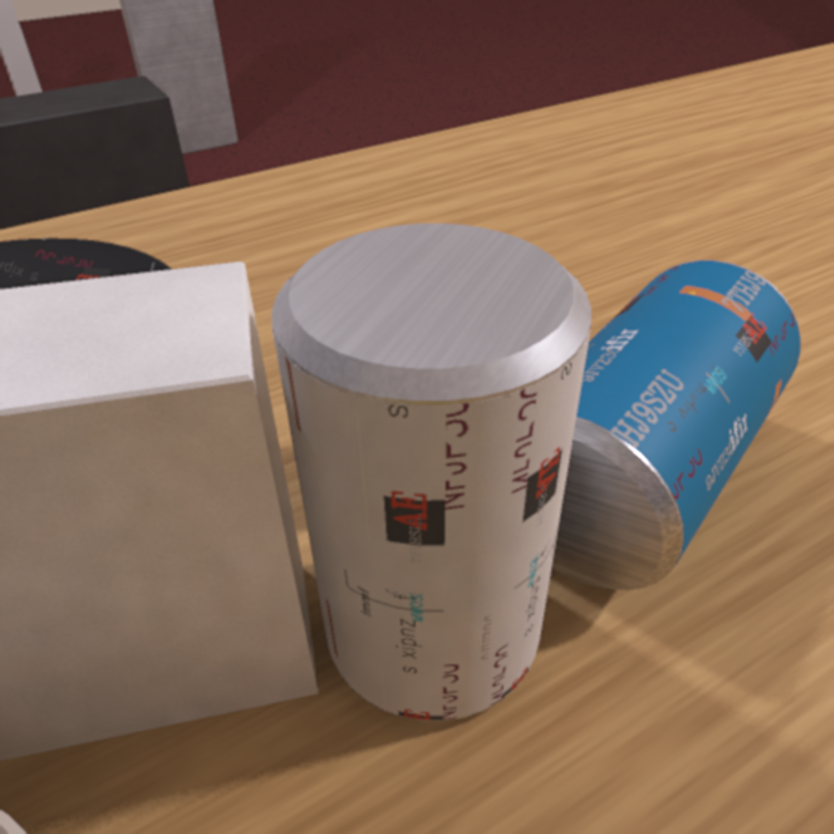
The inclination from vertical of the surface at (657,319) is 77°.
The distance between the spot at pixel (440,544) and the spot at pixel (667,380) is 103 mm.
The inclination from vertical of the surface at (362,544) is 0°.
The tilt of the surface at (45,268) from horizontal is 33°.
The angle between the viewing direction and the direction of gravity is 50°.
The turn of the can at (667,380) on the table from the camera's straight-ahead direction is 39°.
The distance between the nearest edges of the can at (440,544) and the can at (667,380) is 6 mm.
